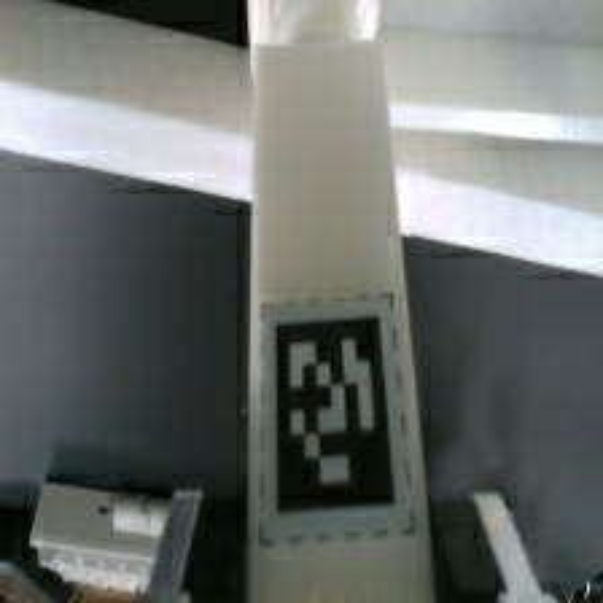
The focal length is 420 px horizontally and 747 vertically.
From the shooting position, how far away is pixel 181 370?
280 millimetres

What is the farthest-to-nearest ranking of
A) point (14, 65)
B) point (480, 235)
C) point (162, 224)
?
point (162, 224) > point (480, 235) > point (14, 65)

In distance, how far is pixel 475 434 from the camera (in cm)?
31.9

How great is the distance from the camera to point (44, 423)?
1.015 feet

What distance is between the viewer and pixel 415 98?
161 mm

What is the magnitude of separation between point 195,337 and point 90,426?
0.353 ft

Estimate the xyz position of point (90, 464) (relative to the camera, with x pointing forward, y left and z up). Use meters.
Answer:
(0.336, 0.170, -0.074)

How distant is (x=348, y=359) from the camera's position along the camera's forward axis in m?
0.08

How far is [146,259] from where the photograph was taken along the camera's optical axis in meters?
0.23

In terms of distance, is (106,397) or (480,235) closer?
(480,235)

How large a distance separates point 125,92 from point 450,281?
0.17 m

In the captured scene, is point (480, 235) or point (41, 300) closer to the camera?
point (480, 235)

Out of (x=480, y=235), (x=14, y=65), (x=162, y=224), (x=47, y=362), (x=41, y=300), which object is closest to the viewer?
(x=14, y=65)

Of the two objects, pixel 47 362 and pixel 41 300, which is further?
pixel 47 362

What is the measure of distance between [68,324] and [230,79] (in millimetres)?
157

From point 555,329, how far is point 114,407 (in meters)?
0.29

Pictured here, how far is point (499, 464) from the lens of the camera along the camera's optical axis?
1.114 feet

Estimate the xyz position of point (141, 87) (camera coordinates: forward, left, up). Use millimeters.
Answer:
(159, 61, 44)

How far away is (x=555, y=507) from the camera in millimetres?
374

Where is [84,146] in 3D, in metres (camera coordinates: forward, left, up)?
(0.159, 0.082, 0.031)

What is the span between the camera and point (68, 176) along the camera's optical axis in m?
0.21

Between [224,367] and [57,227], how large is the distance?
0.345 feet

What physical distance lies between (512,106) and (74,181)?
0.641 feet
